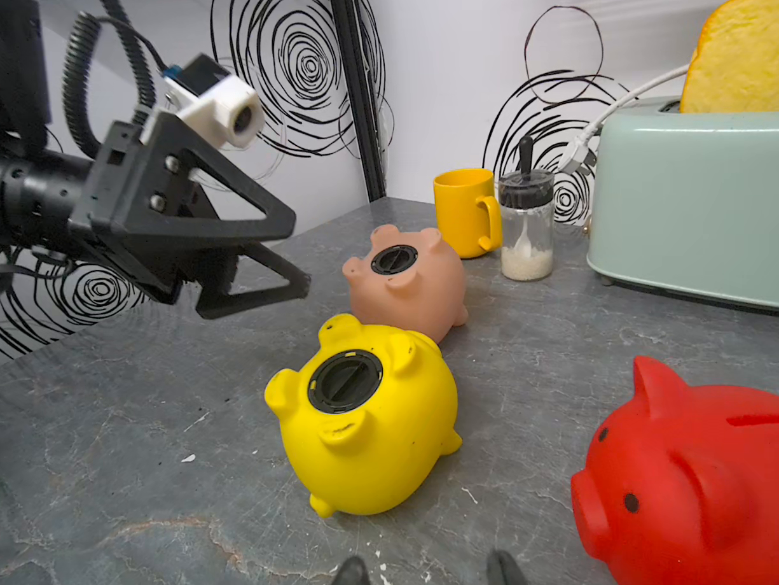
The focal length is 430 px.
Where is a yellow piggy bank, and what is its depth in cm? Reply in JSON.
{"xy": [364, 408], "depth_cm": 22.5}
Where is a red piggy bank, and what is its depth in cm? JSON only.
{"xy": [733, 515], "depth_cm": 14.8}
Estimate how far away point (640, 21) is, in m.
0.534
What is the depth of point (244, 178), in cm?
22.8
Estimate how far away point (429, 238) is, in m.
0.382
